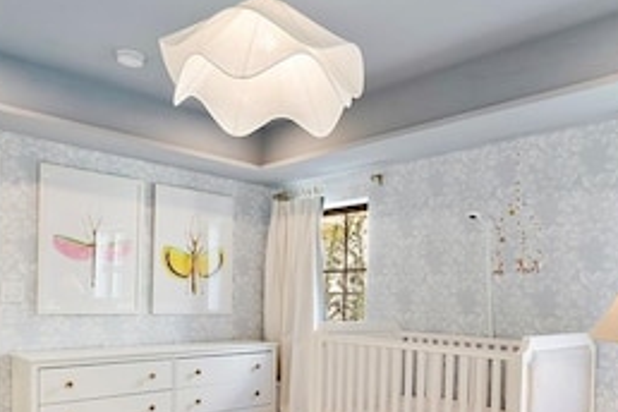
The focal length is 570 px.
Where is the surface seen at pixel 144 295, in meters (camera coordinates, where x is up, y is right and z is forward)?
(-0.65, -1.07, 4.00)

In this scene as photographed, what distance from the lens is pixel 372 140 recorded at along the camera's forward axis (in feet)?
11.1

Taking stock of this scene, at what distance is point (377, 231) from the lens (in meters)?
3.83

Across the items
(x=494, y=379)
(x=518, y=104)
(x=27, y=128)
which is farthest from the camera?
(x=27, y=128)

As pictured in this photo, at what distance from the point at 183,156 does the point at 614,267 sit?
2724 millimetres

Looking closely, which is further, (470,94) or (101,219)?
(101,219)

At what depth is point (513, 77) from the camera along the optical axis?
2.74m

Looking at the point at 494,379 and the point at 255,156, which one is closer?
the point at 494,379

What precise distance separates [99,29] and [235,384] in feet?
7.36

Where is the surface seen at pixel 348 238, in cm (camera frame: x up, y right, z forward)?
(-27, 33, 423)

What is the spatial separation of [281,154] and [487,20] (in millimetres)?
1802

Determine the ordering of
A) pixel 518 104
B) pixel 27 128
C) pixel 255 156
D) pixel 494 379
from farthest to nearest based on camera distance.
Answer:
1. pixel 255 156
2. pixel 27 128
3. pixel 518 104
4. pixel 494 379

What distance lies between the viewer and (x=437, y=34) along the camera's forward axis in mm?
2774

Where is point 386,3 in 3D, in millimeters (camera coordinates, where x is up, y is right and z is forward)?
(820, 360, 2543)

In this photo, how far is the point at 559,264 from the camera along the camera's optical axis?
2.79 metres

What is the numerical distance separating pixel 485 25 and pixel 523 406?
168 centimetres

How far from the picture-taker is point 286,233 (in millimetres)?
4378

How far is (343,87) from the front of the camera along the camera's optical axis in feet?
6.20

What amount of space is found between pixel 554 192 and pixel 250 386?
2.40 metres

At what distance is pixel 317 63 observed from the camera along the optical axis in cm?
180

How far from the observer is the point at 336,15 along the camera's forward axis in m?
2.67

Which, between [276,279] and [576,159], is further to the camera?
[276,279]

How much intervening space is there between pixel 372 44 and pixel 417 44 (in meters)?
0.22
